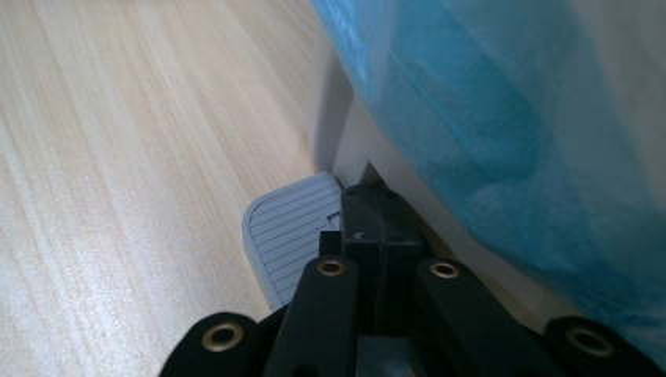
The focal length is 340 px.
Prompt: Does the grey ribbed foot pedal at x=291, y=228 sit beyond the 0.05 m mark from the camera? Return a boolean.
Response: true

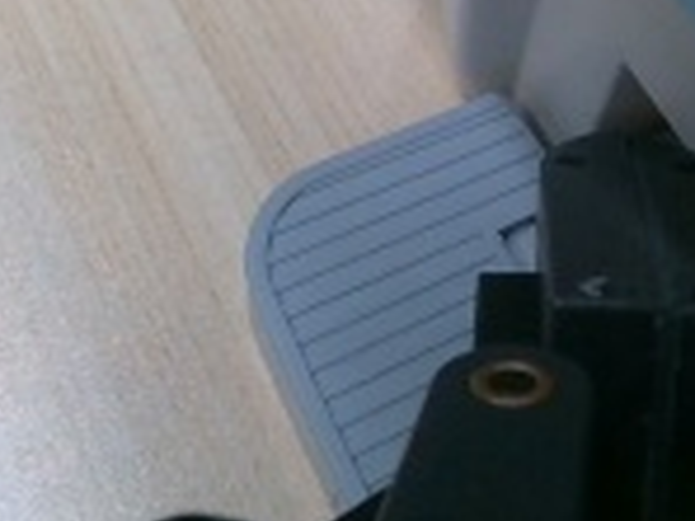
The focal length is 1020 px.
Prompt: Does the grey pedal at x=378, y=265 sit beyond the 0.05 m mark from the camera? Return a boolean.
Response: true

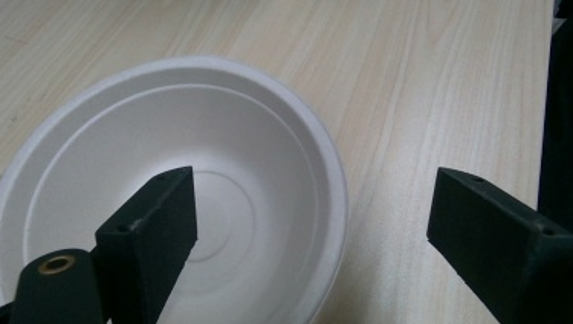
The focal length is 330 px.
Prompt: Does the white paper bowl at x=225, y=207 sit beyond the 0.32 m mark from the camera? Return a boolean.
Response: false

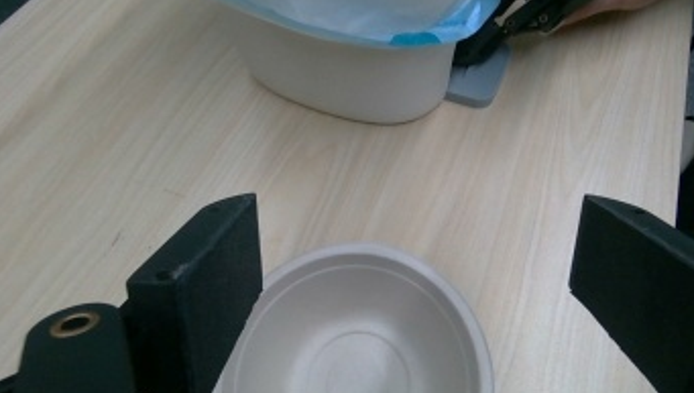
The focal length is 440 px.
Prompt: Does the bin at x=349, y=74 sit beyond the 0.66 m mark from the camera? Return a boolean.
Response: false

